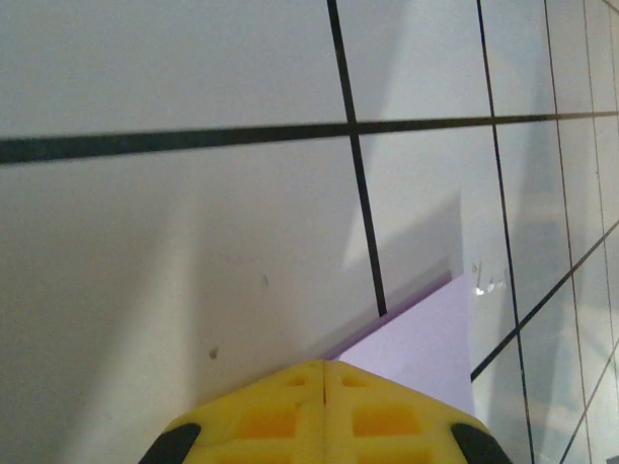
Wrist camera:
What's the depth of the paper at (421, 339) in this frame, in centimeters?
13.4 centimeters
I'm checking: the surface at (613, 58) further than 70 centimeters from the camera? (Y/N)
N
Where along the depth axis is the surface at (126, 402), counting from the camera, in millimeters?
70 millimeters
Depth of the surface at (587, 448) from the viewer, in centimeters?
27.1 centimeters
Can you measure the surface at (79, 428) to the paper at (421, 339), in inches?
4.0 inches
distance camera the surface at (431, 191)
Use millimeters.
141 millimeters
